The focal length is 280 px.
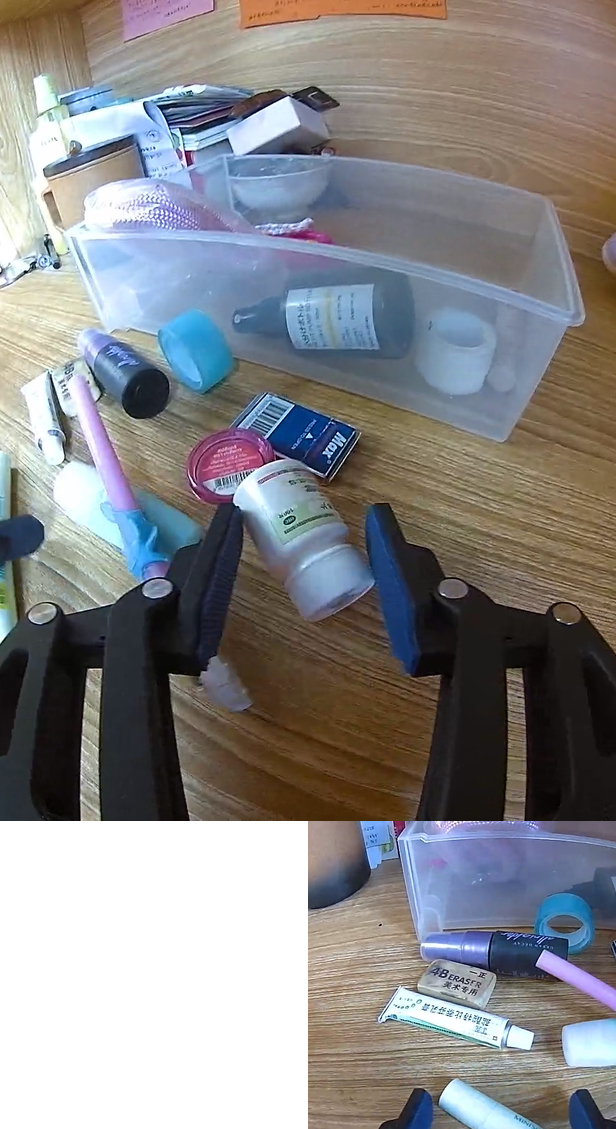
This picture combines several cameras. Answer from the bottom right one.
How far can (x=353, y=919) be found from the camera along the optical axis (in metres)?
0.231

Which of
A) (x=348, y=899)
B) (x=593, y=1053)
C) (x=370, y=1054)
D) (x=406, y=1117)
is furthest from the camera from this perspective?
(x=348, y=899)

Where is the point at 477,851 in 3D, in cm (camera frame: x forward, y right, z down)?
(15.2, 0.7, -7.2)

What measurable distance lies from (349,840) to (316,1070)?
0.200 meters

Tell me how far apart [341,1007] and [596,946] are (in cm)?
17.8

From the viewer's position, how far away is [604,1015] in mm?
144

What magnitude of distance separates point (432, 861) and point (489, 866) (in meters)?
0.034

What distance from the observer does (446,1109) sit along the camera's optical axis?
0.369 ft

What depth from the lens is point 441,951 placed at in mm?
169

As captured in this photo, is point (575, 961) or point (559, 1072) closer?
point (559, 1072)

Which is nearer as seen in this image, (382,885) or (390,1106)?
(390,1106)

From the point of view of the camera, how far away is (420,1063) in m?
0.135

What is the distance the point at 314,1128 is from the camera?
0.113 m

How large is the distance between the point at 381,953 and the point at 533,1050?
124 mm

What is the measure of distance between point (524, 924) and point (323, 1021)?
15.0 cm

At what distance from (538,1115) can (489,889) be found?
13.5cm

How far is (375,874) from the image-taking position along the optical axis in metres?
0.291

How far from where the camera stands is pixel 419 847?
149 mm

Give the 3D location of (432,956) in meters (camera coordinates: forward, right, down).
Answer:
(0.172, -0.018, -0.011)

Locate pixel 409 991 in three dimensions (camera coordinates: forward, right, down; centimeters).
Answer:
(15.7, -3.0, 0.9)

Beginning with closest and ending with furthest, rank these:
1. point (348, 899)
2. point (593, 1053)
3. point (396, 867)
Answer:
1. point (593, 1053)
2. point (348, 899)
3. point (396, 867)

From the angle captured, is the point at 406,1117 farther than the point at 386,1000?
No

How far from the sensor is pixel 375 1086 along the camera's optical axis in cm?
12.7
